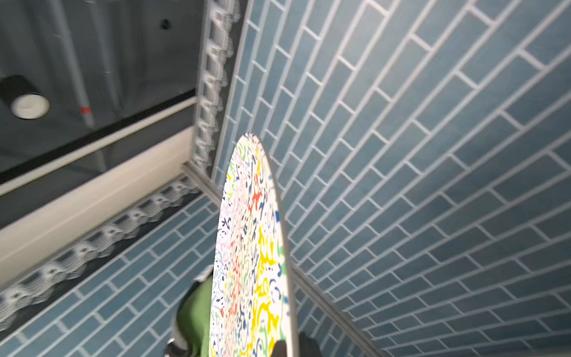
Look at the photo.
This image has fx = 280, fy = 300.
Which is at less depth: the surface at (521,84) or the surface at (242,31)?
the surface at (521,84)
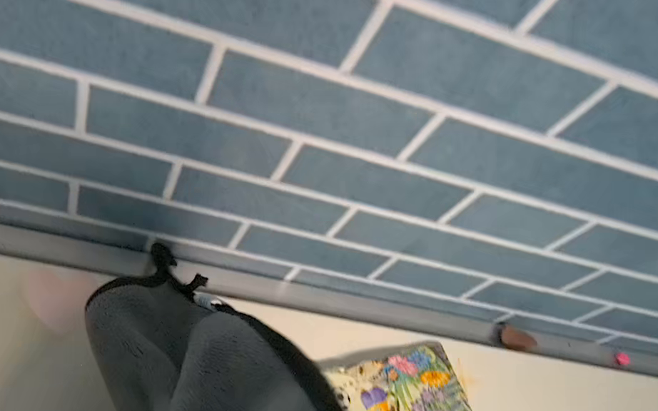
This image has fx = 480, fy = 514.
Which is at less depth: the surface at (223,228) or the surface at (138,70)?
the surface at (138,70)
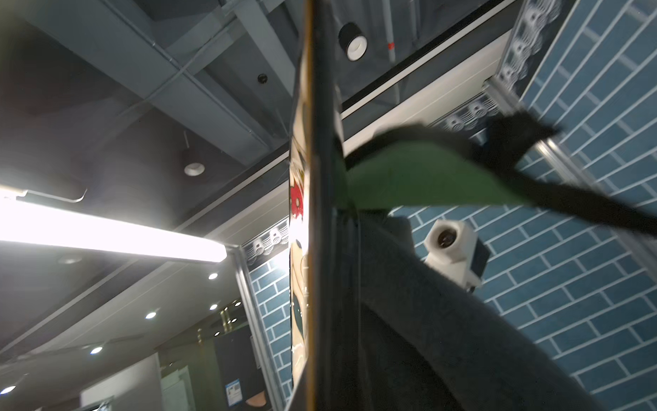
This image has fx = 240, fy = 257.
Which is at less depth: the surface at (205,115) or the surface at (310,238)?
the surface at (310,238)
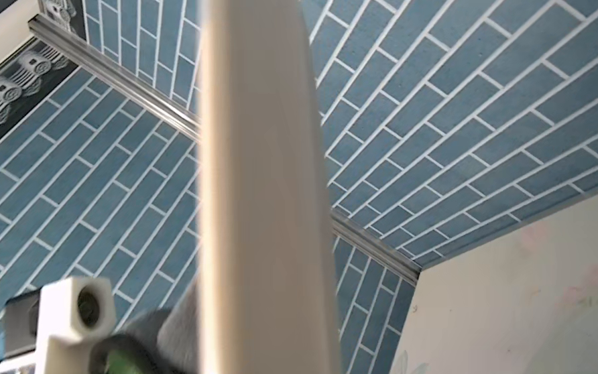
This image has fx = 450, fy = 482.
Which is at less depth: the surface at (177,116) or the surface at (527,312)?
the surface at (527,312)
